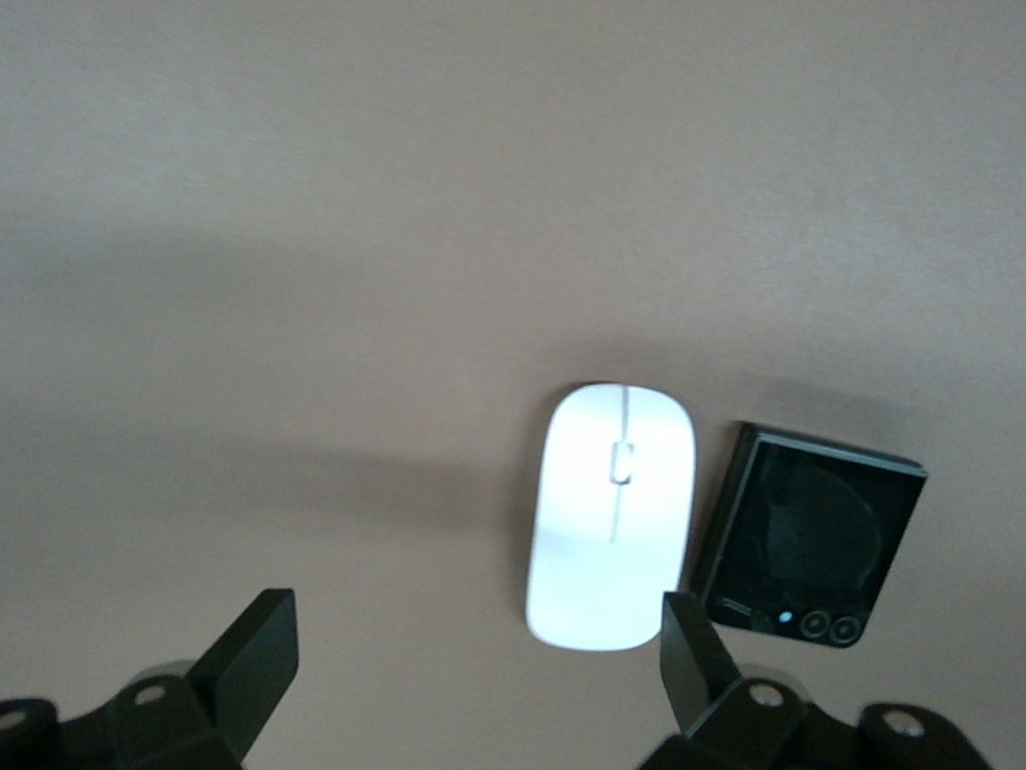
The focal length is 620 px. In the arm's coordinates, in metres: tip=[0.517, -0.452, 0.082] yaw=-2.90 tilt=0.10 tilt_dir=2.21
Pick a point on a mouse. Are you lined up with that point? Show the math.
Mouse: pixel (618, 456)
Spot straight below the gripper: (484, 505)
Gap right in the image ≈ 0.050 m
Gap up in the image ≈ 0.026 m
Image right, in the arm's axes = (cos(yaw), sin(yaw)) = (cos(-2.90), sin(-2.90)) = (-0.971, -0.239)
Image up, in the arm's axes = (-sin(yaw), cos(yaw)) = (0.239, -0.971)
Move = gap right × image right + gap up × image up = 0.050 × (-0.971, -0.239) + 0.026 × (0.239, -0.971) = (-0.042, -0.037) m
Target = tip + move = (0.517, -0.452) + (-0.042, -0.037) = (0.475, -0.489) m
Distance to move = √((-0.042)² + (-0.037)²) = 0.056 m
Lined up (within 0.02 m)? 0.056 ≥ 0.02, so no
